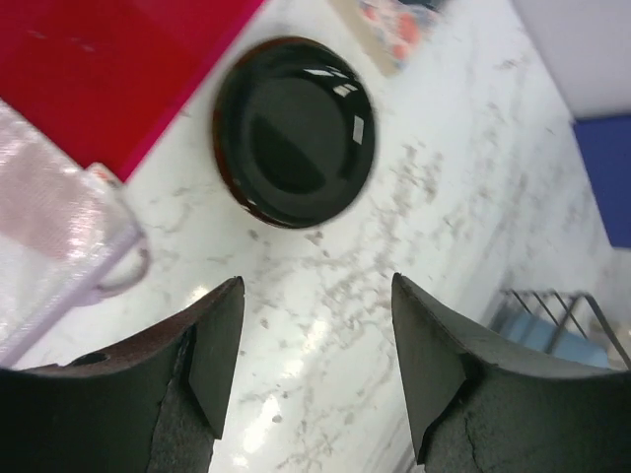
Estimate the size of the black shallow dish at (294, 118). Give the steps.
Real span ≈ 15.2 cm
Opposite edges: (293, 37), (293, 228)
Apparent span = 228 − 37 = 191 px
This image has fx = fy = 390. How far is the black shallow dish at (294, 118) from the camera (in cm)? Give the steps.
Distance = focal length × real span / apparent span = 390 × 15.2 / 191 = 31.0 cm
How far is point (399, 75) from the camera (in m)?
0.407
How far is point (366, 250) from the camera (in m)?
0.415
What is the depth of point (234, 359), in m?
0.131
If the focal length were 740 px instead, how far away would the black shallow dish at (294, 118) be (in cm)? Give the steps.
Distance = focal length × real span / apparent span = 740 × 15.2 / 191 = 58.9 cm
